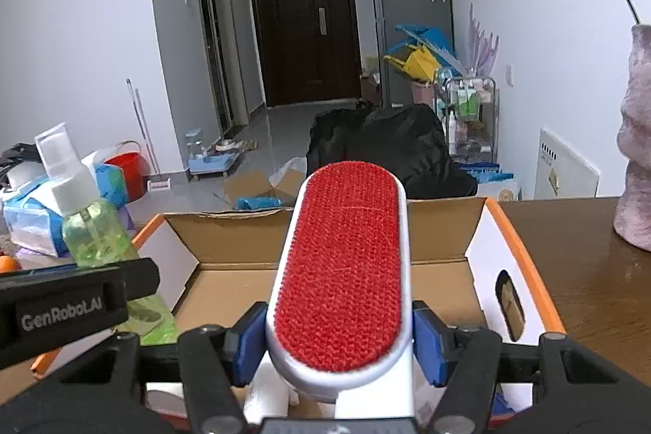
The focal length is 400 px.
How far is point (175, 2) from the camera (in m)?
2.45
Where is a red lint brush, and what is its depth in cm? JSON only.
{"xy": [342, 269], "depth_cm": 13.8}
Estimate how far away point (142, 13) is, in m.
2.13
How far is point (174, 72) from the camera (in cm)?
249.6
